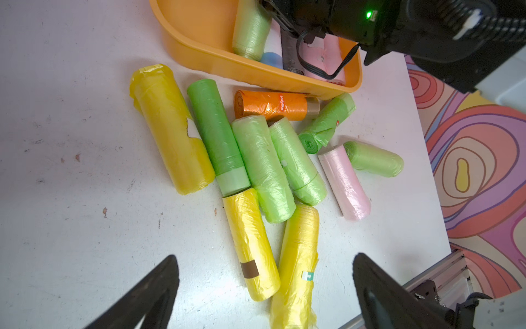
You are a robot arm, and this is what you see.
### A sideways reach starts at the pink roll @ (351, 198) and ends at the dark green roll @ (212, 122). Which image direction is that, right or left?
Left.

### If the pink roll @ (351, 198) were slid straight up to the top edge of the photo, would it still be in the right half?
Yes.

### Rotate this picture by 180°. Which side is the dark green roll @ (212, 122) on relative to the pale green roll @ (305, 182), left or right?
Right.

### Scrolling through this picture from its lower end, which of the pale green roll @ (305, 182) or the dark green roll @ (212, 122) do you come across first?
The pale green roll.

